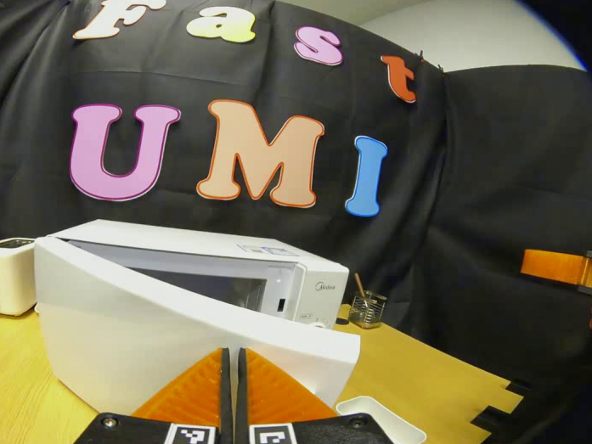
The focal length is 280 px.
1. What's the z-distance of the white toaster near [4, 274] from the camera?
~27.0 cm
2. Camera-to-point at [50, 327] range?
~17.0 cm
3. the white microwave near [233, 258] vs the point at [403, 370], which is further away
the point at [403, 370]
4. depth of the point at [429, 92]
~96.5 cm
5. Find the distance between the point at [133, 135] and the camera.
~56.7 cm
